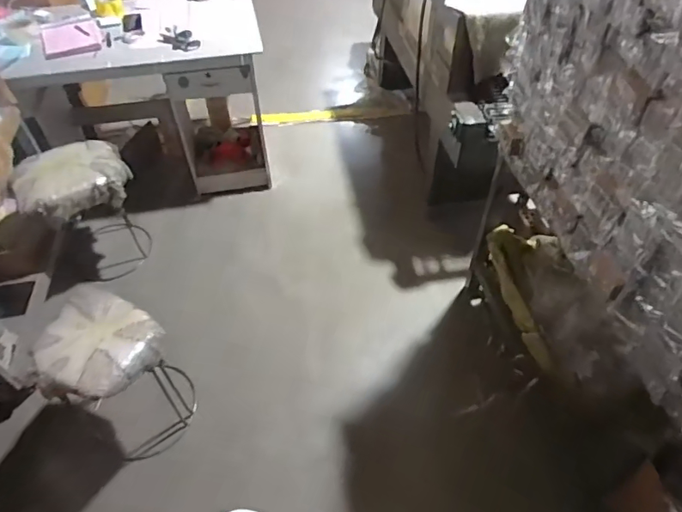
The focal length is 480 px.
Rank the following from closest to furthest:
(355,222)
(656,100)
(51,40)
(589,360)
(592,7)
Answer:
(656,100) < (592,7) < (589,360) < (51,40) < (355,222)

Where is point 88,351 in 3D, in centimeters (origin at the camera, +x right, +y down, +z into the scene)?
(-67.1, 25.5, 127.8)

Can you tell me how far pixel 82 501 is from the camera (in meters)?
1.685

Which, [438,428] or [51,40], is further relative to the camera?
[51,40]

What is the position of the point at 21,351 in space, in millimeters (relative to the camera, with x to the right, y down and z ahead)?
(-1097, 328, 1647)

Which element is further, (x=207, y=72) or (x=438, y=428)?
(x=207, y=72)

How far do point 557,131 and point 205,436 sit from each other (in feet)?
4.746

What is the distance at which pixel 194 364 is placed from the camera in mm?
1694

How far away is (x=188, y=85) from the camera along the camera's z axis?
2.061m

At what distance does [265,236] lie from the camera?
2.228 meters

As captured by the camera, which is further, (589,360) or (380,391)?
(380,391)

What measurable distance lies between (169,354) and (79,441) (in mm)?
469

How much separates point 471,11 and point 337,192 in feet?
3.810

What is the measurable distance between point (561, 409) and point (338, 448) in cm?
76.1

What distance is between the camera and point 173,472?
63.48 inches

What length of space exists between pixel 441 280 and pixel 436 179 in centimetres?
44.8

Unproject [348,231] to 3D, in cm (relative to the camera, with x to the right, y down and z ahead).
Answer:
(3.6, -12.2, 239.1)

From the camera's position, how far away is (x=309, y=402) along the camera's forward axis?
5.764 ft

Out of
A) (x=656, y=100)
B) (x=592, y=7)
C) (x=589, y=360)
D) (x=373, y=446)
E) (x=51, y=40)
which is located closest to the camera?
(x=656, y=100)

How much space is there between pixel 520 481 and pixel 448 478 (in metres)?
0.233

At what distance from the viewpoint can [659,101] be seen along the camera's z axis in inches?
32.84

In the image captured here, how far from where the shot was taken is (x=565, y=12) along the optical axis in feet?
3.450

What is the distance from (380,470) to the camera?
1680 mm
